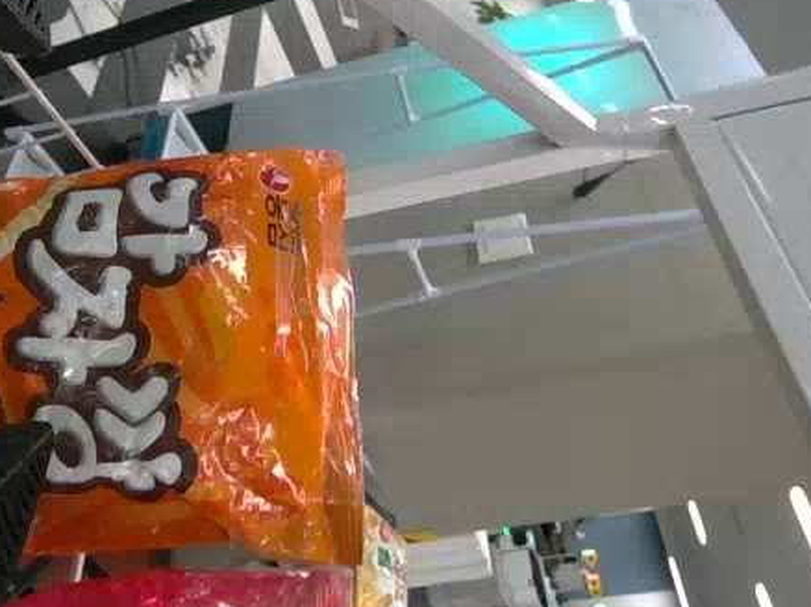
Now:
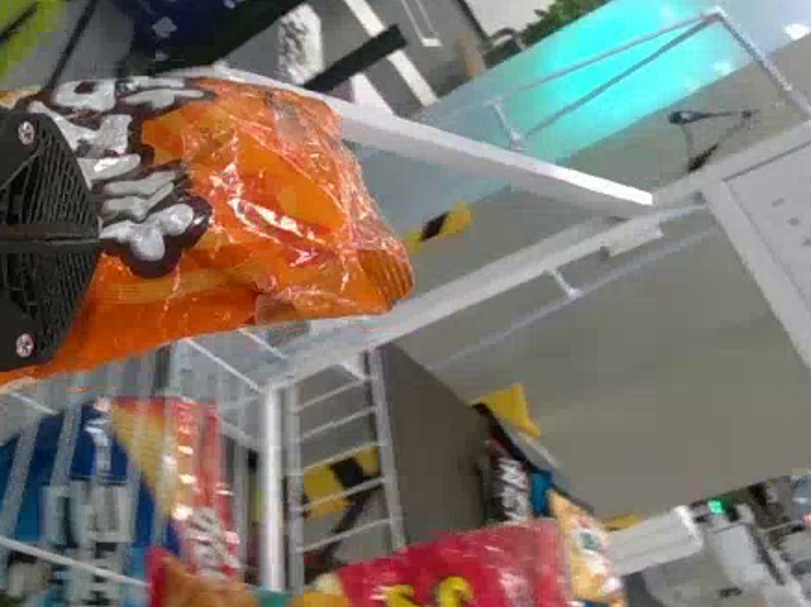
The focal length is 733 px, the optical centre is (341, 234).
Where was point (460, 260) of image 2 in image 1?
hidden
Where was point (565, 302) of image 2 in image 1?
[423, 298]
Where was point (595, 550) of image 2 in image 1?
[389, 568]
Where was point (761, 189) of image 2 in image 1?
[771, 140]
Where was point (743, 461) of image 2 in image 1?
[553, 497]
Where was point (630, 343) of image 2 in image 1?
[476, 355]
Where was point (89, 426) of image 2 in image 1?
out of view
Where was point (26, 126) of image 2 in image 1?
moved
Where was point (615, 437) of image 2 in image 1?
[437, 450]
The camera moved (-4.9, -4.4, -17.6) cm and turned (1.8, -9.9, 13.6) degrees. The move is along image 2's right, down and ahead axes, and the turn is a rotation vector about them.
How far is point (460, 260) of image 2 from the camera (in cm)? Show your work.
In image 1: hidden, so can't triangulate
Depth by eye ≈ 198.4 cm
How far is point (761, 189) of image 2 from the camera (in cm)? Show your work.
In image 1: (771, 140)
Lens distortion: small
With the camera's turn undone = (771, 140) rotated by (-1.8, 9.9, -13.6) degrees = (920, 27)
Shift in y = 27 - 189 = -162 px
Pixels from centre = 27 - 234 = -207 px
Depth = (focal length × move down - pixels from centre × move ahead) / shift = (733 × (-4.4) - (-207) × (-17.6)) / (-162) = (-3225.2 - 3643.2) / (-162) = -6868.4 / (-162) = 42.4 cm
